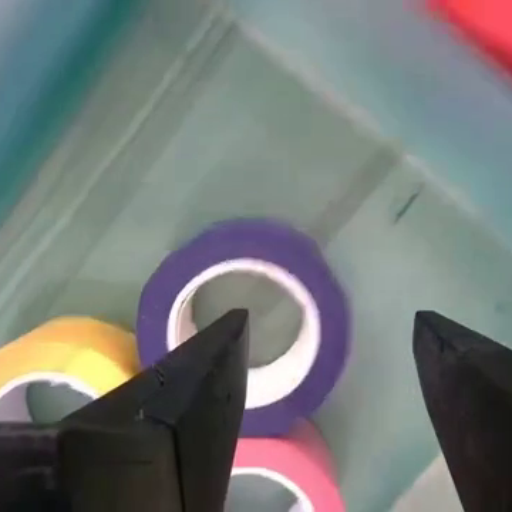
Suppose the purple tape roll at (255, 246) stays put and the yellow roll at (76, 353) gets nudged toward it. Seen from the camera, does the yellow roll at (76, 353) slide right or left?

Right.

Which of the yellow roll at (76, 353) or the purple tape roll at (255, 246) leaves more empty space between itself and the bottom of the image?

The purple tape roll.

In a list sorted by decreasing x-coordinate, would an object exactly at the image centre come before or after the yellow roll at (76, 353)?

Before.

